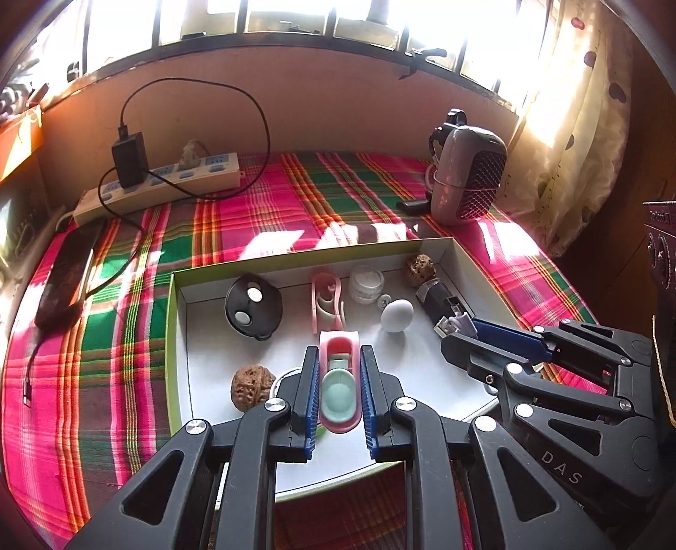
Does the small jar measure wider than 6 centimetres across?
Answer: No
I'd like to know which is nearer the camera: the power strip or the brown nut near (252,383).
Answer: Should be the brown nut.
